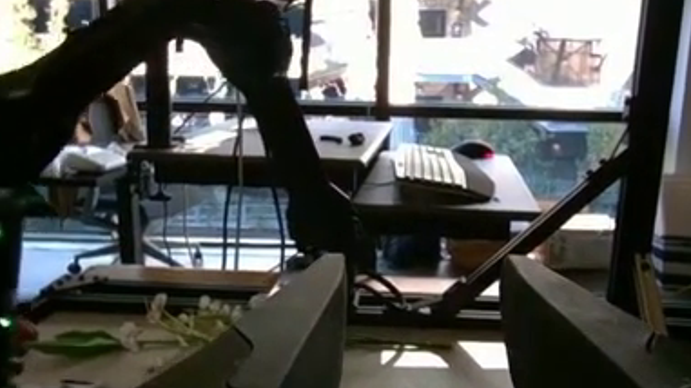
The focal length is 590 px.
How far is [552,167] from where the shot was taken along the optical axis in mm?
3296

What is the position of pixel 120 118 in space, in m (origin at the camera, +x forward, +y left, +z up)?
(3.087, 1.167, 0.392)

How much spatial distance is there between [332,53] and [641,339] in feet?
10.338

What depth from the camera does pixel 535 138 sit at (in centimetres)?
325.9

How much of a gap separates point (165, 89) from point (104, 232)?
2.332 meters

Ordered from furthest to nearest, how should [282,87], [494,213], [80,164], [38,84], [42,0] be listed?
[42,0]
[80,164]
[494,213]
[282,87]
[38,84]

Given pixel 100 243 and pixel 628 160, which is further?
pixel 100 243

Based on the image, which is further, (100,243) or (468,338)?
(100,243)

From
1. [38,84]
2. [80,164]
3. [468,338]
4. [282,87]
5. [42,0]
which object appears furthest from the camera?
[42,0]

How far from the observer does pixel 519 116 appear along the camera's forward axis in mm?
3234

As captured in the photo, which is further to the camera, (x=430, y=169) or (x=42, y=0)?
(x=42, y=0)

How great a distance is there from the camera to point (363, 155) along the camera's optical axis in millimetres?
1147

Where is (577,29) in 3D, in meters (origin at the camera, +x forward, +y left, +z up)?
(3.132, -1.268, 0.897)

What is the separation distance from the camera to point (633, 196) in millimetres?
660

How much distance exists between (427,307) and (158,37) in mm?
461

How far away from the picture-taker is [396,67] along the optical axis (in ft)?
10.395

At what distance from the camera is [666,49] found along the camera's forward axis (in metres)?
0.613

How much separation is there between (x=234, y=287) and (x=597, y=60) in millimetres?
2947

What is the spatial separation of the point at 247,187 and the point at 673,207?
259.2 cm

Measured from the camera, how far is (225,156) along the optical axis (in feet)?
3.640

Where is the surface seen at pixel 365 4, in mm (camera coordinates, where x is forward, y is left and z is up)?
(3068, -106, 997)

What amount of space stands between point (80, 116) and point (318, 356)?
400 mm

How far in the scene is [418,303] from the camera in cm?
75.0
